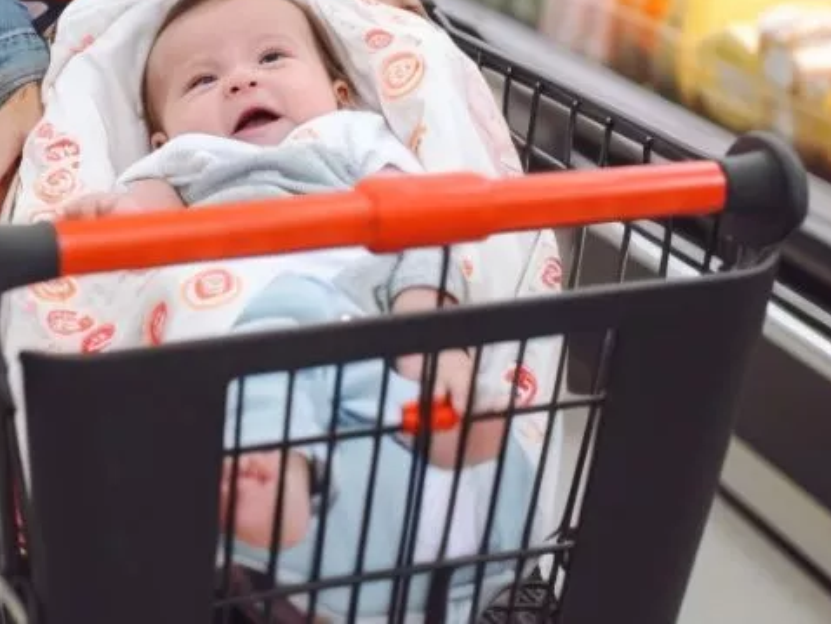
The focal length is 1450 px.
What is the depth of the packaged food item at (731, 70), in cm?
254.3
